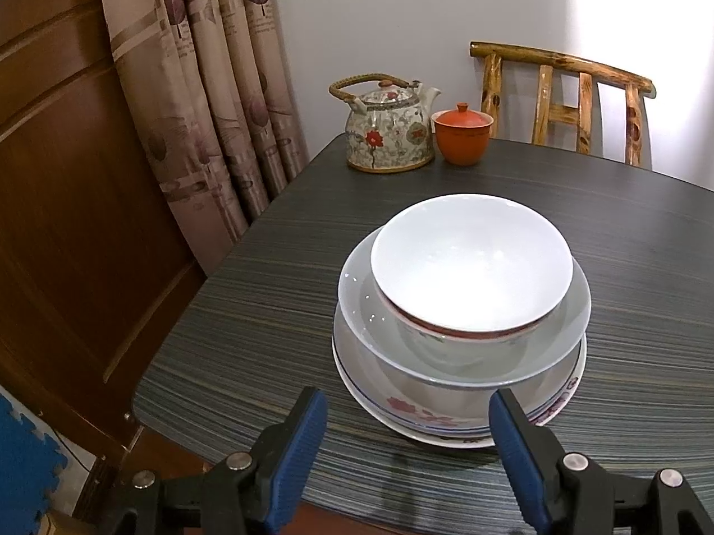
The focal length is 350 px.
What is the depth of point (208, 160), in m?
0.63
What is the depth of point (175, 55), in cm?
43.2
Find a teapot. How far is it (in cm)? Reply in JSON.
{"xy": [389, 122], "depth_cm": 41.7}
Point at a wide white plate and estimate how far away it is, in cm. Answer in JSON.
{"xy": [376, 327], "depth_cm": 17.8}
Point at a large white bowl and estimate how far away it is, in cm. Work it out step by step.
Position in the image: (476, 264)
Edges: (371, 263), (571, 263)
Size in the image = 571 − 371 = 200 px
Real size ≈ 11.1 cm
Distance = focal length × real size ÷ size in the image = 350 × 11.1 ÷ 200 = 19.4 cm
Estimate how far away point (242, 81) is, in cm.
63.2
